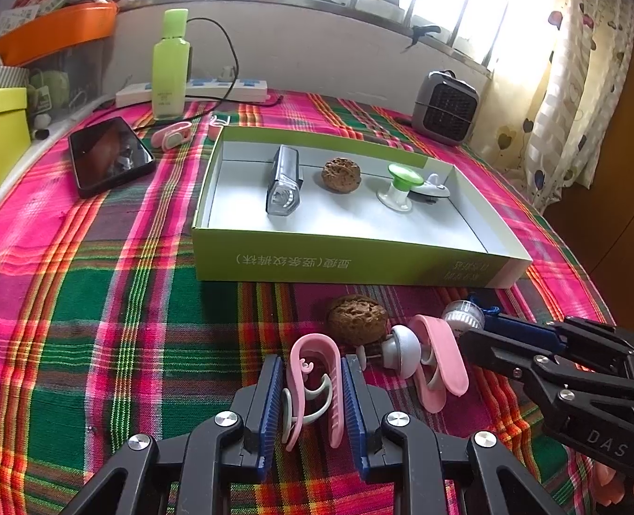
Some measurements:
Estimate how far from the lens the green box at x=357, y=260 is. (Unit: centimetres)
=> around 15.4 cm
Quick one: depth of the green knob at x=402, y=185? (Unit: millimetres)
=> around 236 mm
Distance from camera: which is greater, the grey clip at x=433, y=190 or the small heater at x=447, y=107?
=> the small heater
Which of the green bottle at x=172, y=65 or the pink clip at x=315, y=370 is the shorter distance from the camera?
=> the pink clip
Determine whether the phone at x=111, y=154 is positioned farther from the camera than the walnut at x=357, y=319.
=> yes
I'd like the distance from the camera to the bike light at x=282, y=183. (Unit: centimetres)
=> around 18.3 cm
